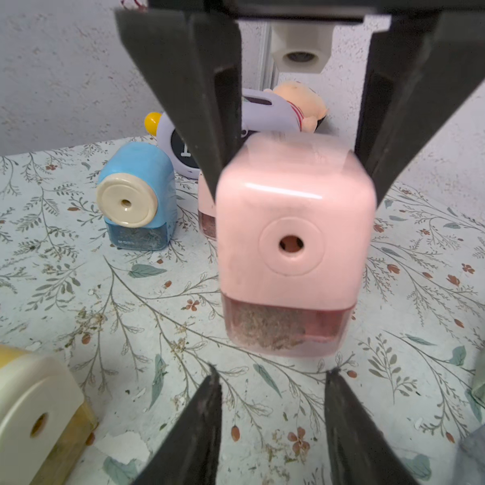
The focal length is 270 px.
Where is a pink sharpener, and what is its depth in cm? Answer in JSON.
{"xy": [296, 197], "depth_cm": 7.3}
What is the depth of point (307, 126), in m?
0.499
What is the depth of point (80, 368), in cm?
19.1
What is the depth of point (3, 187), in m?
0.317
